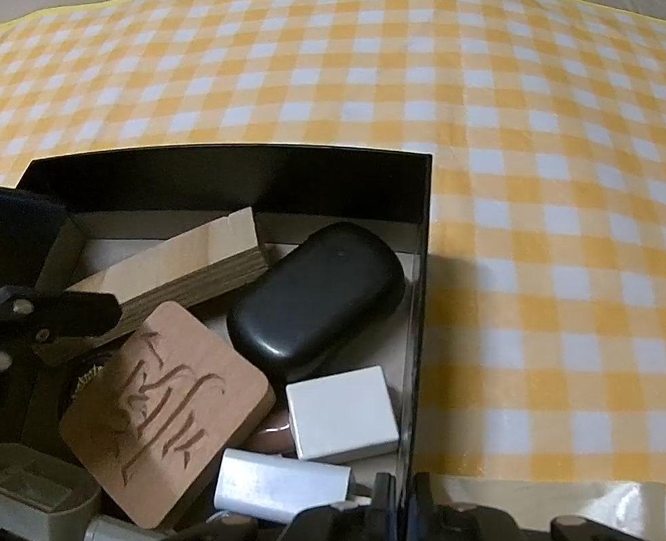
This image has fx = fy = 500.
Estimate the distance that separates the carved wooden tile at <166, 411> and the white cube at <342, 422>. Roughly is fine. Tell me briefly.
approx 7cm

In the actual world, the surface at <530, 49> is how far from the yellow checked cloth at <530, 161>? Roughly is fine. Tell me briefly.
Estimated: 13cm.

Find the difference in distance from the camera, the block at <187, 269> versus the white adapter at <280, 486>. Roughly is fine. Tell me briefly.
Close to 5cm.

Compute the depth of the white cube at <342, 422> in camera coordinates. Roughly is fine. Tell me briefly.
Roughly 18cm from the viewpoint.

quick check: the surface at <82, 482> or the yellow checked cloth at <530, 161> closer to cam? Tell me briefly.
Going with the surface at <82, 482>.

Estimate how far from the lens the grey plastic holder at <24, 491> is. Roughly is fine. Answer in a sentence.
The grey plastic holder at <24, 491> sits about 15cm away.

The surface at <251, 467> — depth? Roughly is fine. Answer in a sentence.
That's 16cm.

What's the straight distance from the white adapter at <280, 486> over to the grey plastic holder at <24, 491>? Roughly is fine. Tell me briefly.
~10cm

